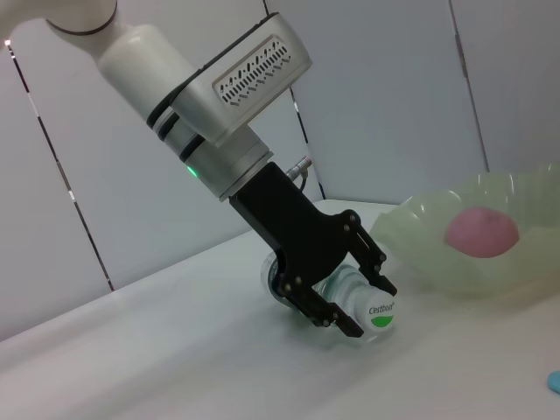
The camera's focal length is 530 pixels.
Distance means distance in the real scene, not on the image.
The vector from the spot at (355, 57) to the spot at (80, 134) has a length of 421mm.
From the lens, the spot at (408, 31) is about 638mm away.
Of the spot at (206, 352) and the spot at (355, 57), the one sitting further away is the spot at (355, 57).
